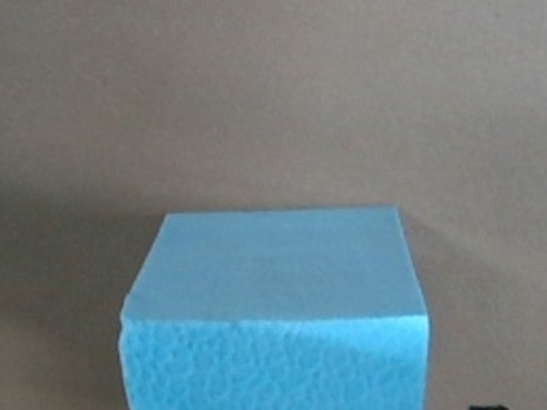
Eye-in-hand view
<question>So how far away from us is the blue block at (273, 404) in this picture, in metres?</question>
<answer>About 0.144 metres</answer>
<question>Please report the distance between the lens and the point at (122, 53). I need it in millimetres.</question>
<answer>About 195 millimetres</answer>
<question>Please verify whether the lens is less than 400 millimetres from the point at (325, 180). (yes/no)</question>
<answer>Yes</answer>
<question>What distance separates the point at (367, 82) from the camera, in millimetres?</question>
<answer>About 196 millimetres</answer>
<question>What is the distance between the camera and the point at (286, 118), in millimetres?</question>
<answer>About 199 millimetres</answer>
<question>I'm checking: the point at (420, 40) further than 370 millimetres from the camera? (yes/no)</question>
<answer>No</answer>
